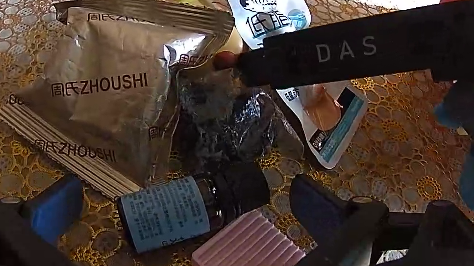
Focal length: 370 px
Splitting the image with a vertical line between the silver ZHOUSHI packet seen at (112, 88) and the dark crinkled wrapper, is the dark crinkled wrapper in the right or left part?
Right.
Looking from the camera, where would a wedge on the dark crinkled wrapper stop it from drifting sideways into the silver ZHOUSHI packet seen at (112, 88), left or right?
Left.
